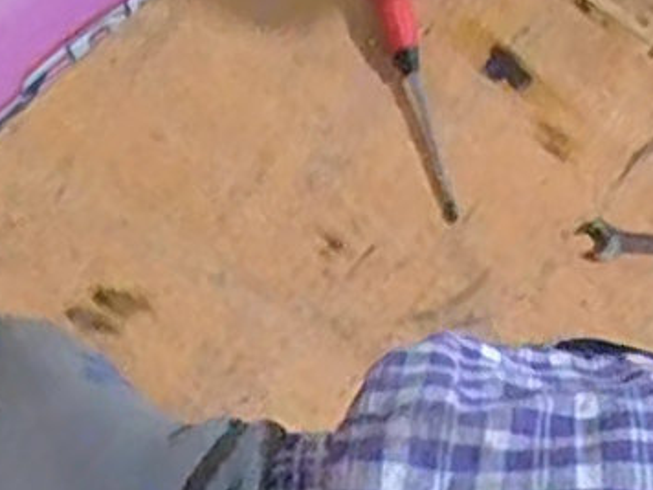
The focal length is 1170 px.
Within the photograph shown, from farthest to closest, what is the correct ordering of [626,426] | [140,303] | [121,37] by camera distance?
[121,37] → [140,303] → [626,426]

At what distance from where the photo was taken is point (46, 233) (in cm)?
84.8

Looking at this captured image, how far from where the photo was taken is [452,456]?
27.2cm

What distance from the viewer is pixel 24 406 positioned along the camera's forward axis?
0.987ft

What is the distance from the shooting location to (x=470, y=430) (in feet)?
0.894

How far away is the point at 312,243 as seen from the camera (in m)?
0.854

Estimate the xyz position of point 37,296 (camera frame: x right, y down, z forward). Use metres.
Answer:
(-0.202, 0.036, 0.835)

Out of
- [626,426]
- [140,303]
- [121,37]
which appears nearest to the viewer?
[626,426]

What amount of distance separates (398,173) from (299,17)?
14.7 cm

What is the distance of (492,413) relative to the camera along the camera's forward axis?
0.904 ft

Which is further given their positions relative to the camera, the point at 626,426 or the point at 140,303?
the point at 140,303

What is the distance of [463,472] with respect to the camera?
10.63 inches

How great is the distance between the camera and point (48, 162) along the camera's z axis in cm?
87.7

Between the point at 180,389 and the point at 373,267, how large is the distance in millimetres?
160

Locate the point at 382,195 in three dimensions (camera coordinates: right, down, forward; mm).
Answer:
(42, -37, 868)

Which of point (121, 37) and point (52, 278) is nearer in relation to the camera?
point (52, 278)

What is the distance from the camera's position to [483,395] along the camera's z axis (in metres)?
0.289

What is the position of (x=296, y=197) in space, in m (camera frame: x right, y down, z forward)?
(-0.022, -0.035, 0.868)

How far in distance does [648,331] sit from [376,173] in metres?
0.229

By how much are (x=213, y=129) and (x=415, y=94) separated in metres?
0.155

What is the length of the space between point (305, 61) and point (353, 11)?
53 millimetres

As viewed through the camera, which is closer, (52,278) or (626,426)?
(626,426)

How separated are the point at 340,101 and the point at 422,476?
0.641m
